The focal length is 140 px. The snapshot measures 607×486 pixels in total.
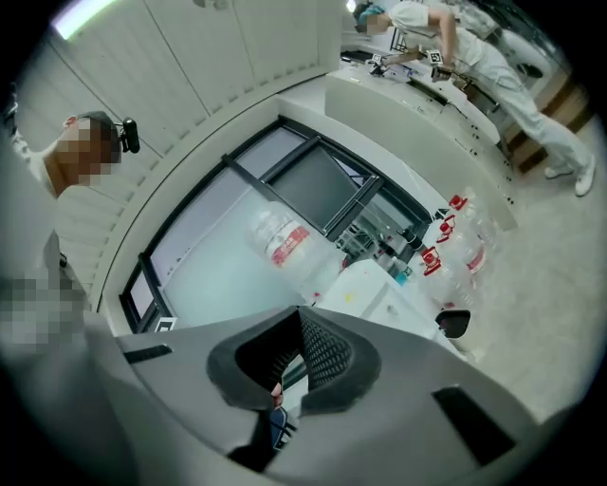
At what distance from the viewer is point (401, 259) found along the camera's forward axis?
3.770 feet

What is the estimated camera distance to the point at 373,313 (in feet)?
1.520

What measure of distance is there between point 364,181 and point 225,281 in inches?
68.91

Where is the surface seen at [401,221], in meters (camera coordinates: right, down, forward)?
(1.172, -0.201, 1.459)

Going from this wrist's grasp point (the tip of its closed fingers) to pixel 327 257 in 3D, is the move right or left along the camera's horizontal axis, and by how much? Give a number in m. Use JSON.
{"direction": "right", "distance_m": 0.115}

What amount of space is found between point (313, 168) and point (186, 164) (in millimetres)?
1384

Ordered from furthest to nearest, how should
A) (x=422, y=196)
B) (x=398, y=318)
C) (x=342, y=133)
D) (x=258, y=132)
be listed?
1. (x=258, y=132)
2. (x=342, y=133)
3. (x=422, y=196)
4. (x=398, y=318)

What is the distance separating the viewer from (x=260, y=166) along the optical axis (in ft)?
4.828

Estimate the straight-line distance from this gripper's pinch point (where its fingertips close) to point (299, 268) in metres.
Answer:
0.442

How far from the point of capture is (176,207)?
4.640ft

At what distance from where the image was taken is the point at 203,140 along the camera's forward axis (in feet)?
3.969

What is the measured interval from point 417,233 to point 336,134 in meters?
1.309

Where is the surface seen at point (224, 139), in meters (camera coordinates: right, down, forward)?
(-0.874, -1.137, 1.315)

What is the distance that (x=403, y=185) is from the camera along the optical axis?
1146 millimetres

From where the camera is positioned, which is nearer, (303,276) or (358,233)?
(303,276)

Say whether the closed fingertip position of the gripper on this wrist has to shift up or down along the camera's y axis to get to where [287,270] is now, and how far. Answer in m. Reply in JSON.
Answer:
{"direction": "down", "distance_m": 0.071}

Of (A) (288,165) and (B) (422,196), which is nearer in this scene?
(B) (422,196)

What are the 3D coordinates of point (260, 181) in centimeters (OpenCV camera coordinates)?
(-40.1, -56.1, 132.0)

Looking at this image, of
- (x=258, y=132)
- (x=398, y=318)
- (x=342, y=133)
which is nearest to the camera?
(x=398, y=318)

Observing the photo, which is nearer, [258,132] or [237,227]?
[237,227]

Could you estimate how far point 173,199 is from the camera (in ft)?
4.319

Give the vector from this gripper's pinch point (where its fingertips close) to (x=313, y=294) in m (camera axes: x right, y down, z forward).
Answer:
(0.056, 0.170, 0.440)

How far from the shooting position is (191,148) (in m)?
1.176

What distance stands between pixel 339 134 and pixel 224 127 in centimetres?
126.6

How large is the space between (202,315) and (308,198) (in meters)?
1.580

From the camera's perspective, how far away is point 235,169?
1.394 m

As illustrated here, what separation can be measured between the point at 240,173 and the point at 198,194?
630 millimetres
